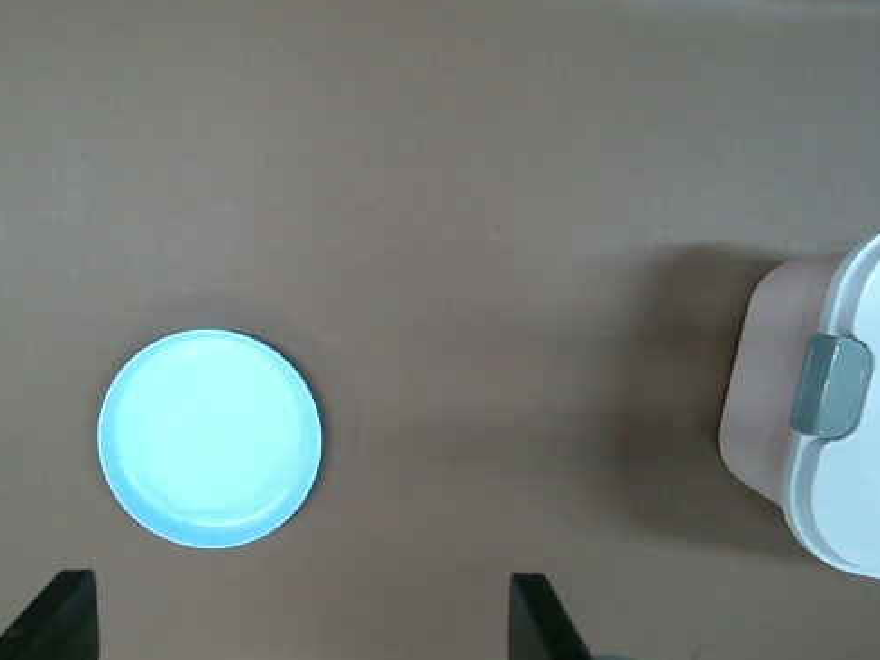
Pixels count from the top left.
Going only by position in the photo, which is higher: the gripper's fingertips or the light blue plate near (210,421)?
the light blue plate near (210,421)
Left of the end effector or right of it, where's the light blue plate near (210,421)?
left
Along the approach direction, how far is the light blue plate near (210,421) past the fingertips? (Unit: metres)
roughly 0.428m
